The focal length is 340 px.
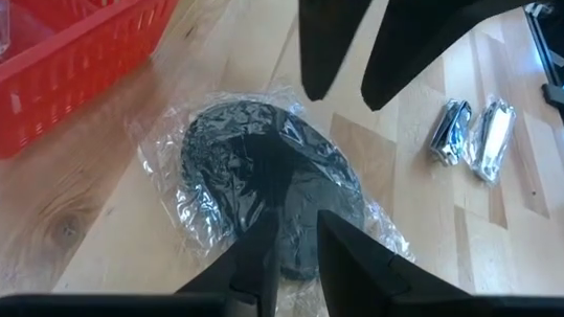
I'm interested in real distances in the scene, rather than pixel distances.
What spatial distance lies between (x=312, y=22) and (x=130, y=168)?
9.6cm

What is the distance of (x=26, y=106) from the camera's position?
0.359 feet

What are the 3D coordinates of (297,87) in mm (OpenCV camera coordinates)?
(9, -44, 209)

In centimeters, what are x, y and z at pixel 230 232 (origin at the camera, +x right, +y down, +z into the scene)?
(-2.2, 3.2, 14.3)

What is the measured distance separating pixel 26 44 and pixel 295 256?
153mm

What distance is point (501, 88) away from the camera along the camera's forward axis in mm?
315

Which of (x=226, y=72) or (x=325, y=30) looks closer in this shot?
(x=325, y=30)

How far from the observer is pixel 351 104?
0.221 metres

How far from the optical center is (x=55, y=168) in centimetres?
13.1

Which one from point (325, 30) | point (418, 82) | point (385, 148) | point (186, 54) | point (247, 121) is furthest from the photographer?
point (418, 82)

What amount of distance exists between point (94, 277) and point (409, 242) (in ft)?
0.494

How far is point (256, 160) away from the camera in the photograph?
15.8cm

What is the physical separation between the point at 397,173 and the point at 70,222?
170mm

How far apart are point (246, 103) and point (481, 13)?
0.108m

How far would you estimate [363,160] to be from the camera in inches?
7.89

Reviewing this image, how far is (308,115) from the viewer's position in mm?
201

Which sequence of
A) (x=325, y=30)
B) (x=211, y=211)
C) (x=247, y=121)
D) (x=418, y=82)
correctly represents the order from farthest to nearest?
(x=418, y=82)
(x=247, y=121)
(x=211, y=211)
(x=325, y=30)

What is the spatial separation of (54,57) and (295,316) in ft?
0.418

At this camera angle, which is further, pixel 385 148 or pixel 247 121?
pixel 385 148

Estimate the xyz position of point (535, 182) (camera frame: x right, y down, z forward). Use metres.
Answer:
(0.191, 0.018, 0.259)

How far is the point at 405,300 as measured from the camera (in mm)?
55

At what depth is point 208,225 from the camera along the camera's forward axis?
0.144m

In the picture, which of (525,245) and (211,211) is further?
(525,245)
